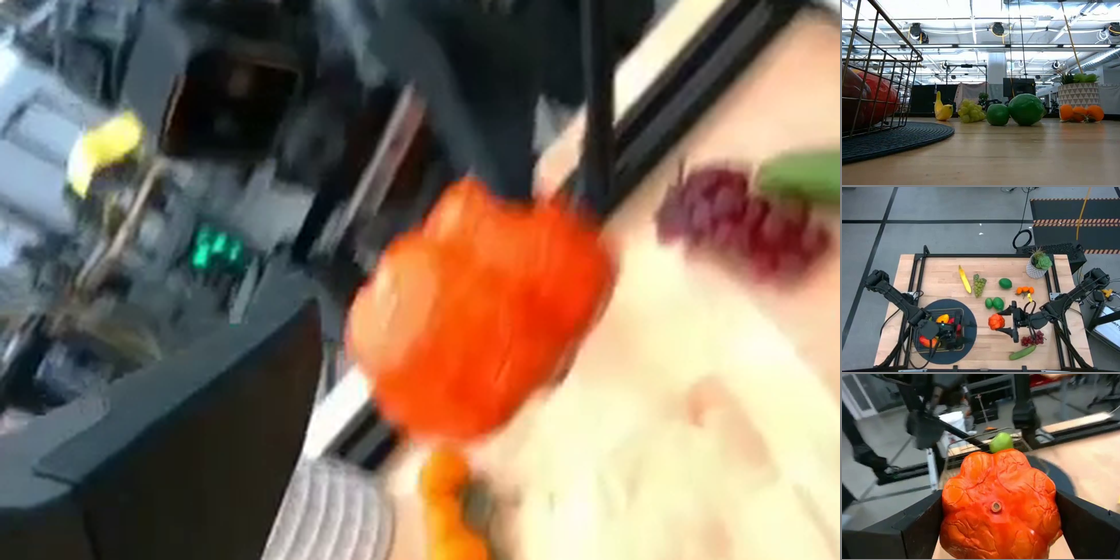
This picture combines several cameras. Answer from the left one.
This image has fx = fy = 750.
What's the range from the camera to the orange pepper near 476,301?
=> Close to 7.4 in.
